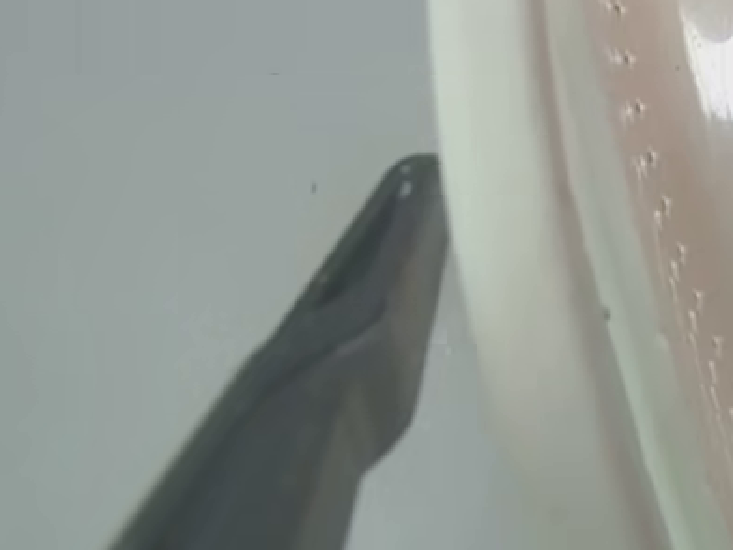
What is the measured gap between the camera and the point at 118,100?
0.293 m

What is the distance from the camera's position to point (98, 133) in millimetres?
297

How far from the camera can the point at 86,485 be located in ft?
1.048

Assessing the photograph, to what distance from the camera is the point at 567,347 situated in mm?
85

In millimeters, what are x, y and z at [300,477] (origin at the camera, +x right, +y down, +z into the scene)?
(-4, 15, 77)

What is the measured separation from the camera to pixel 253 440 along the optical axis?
0.077 metres

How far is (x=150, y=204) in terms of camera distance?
29.7 cm

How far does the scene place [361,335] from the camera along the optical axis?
83 millimetres

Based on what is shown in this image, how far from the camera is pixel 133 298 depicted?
0.996 feet

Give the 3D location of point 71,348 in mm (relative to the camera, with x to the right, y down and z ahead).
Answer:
(-83, 20, 312)

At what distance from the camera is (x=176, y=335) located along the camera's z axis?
0.302 m
